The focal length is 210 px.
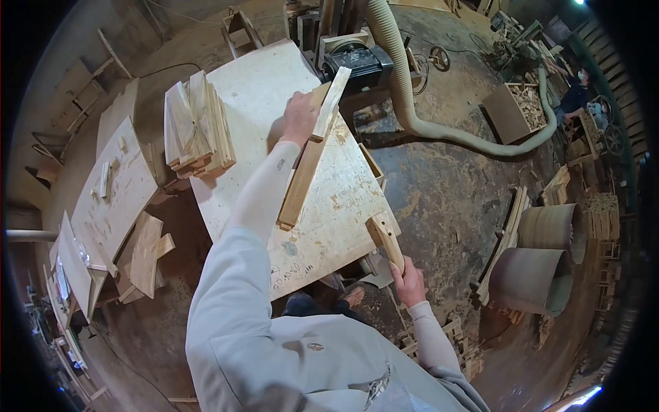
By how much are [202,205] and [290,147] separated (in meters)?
0.328

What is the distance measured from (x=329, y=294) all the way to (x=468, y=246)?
130.5 centimetres

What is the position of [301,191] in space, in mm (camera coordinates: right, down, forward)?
(-78, -42, 552)

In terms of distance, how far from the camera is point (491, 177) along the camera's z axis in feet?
5.570

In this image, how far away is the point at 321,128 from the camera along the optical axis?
54.7 cm

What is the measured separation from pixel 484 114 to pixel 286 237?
2439mm

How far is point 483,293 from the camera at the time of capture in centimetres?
145.2

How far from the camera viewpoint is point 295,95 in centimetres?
48.9

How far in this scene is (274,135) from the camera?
1.895 feet

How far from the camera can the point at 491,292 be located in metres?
1.464

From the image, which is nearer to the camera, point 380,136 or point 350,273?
point 350,273

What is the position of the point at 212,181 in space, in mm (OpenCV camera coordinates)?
(-349, -78, 553)

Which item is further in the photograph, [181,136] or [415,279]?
[415,279]

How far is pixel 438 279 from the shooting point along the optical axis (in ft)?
5.107

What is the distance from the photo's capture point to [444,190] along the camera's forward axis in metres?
1.602

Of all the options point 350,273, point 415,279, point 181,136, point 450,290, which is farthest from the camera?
point 450,290

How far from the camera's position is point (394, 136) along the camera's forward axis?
1631 millimetres

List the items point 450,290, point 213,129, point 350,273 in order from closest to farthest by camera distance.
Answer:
point 213,129 < point 350,273 < point 450,290

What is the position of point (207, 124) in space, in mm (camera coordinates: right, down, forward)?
(-290, -194, 408)

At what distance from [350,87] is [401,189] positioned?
2.820 feet

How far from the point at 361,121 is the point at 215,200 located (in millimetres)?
1364

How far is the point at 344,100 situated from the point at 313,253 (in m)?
0.916
